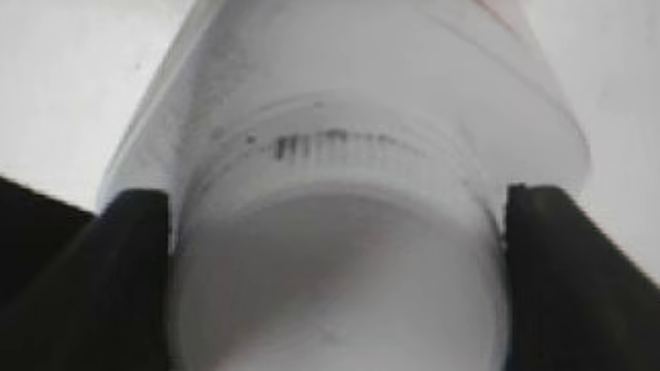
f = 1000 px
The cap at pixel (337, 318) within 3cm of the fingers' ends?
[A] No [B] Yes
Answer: B
